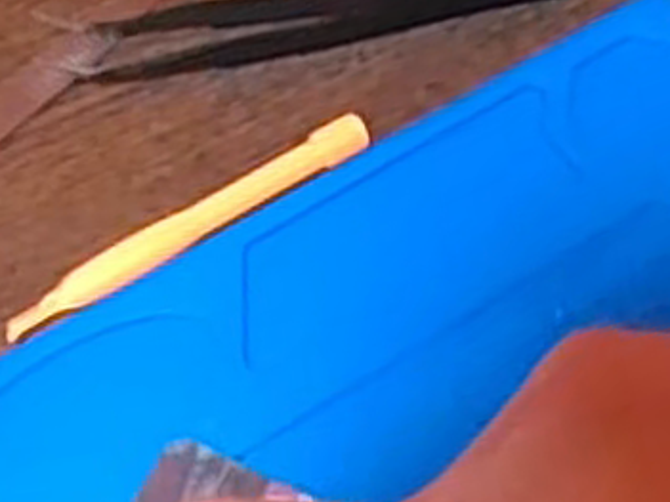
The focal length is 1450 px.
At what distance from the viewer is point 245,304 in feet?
0.927

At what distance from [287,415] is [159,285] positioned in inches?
1.45

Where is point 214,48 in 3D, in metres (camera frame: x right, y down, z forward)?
(-0.026, -0.044, 0.316)

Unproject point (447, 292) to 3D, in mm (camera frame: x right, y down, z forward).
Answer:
(22, 8, 287)

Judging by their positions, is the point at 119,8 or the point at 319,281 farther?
the point at 119,8

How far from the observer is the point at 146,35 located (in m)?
0.316

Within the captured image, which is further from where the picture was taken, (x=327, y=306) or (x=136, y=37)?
(x=136, y=37)

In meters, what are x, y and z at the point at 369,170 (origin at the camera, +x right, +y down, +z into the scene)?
(0.007, -0.016, 0.296)

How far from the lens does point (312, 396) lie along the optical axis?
275 millimetres

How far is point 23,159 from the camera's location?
301 mm

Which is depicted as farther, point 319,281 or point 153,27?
point 153,27

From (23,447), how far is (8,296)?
33mm

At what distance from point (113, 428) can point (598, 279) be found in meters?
0.099

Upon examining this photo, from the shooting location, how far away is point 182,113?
0.308 meters

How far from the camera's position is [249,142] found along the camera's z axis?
0.305 m

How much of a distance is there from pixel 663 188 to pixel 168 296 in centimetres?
10.3

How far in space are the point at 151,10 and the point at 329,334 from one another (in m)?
0.089

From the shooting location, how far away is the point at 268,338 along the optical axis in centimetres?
28.0

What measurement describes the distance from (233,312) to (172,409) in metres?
0.023

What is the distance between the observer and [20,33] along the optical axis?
317 mm

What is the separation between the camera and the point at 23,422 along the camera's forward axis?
0.271m
